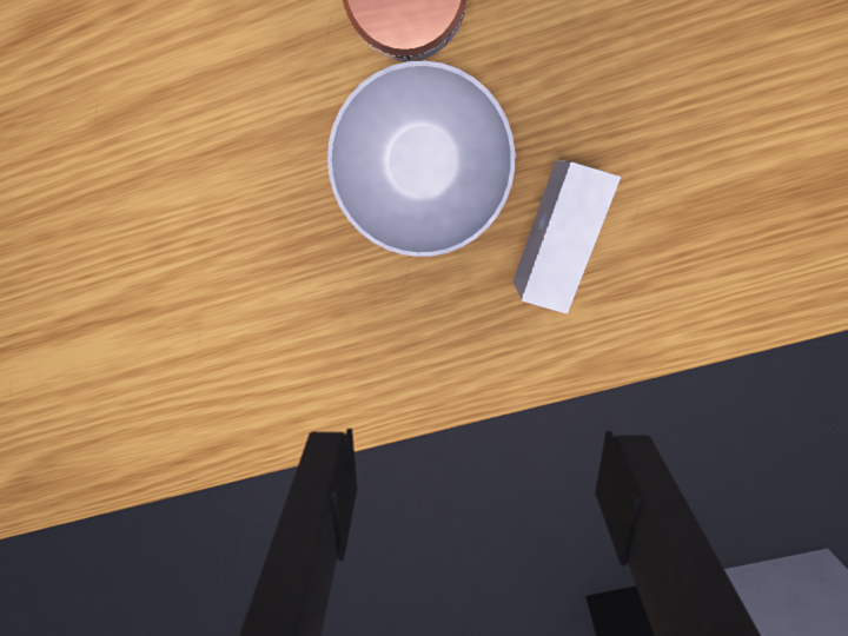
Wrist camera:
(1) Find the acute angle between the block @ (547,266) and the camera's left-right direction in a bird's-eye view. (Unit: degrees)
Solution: 74°
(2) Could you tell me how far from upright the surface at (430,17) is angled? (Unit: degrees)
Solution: 90°
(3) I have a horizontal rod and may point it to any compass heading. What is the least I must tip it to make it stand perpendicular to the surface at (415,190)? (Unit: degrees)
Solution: 90°
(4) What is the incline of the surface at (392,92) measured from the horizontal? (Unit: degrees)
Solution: 51°
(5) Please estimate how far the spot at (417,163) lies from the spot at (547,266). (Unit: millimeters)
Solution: 128 millimetres
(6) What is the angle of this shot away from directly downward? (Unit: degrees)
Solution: 19°
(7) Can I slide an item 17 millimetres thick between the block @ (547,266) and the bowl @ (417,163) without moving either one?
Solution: yep
